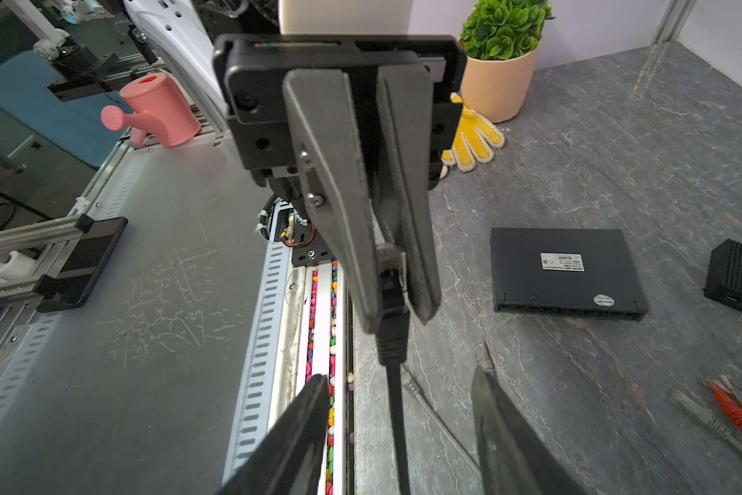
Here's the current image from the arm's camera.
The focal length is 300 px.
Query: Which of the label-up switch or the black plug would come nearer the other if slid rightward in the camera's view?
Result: The black plug
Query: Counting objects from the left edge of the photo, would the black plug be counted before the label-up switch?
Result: Yes
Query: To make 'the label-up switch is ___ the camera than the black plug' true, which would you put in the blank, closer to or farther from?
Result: Farther from
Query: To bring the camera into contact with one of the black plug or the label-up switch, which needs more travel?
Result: The label-up switch
